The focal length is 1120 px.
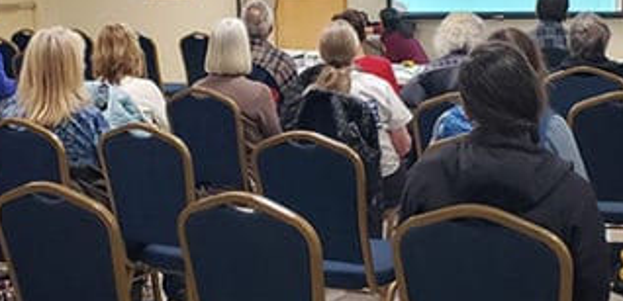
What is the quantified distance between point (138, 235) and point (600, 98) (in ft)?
6.31

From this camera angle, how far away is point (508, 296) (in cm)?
262

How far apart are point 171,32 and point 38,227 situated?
33.8 ft

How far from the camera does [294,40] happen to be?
11.0m

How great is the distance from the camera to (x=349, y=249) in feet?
12.5

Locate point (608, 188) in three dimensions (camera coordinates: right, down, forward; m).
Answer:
(1.24, 0.16, 4.71)

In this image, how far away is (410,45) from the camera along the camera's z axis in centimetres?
844

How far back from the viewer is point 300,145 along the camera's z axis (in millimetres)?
3768

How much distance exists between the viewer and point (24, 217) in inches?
116

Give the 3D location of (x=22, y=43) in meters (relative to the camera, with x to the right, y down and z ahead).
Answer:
(-2.57, -0.95, 9.85)

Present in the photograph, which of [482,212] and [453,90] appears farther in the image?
[453,90]

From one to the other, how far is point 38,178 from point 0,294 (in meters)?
0.98

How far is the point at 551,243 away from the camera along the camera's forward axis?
99.4 inches

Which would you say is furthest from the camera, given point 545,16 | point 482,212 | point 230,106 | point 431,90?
point 545,16

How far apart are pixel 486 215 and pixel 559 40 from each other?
196 inches

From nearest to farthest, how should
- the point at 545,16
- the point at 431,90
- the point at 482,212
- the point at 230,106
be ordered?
the point at 482,212, the point at 230,106, the point at 431,90, the point at 545,16

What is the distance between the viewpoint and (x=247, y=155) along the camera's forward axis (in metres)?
5.00

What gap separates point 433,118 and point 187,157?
5.10ft

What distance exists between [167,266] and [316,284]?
4.81ft

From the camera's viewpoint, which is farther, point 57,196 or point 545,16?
point 545,16

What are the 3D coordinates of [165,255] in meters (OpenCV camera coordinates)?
(-0.53, 0.38, 4.08)

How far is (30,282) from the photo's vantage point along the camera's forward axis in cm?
304

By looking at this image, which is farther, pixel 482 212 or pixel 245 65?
pixel 245 65
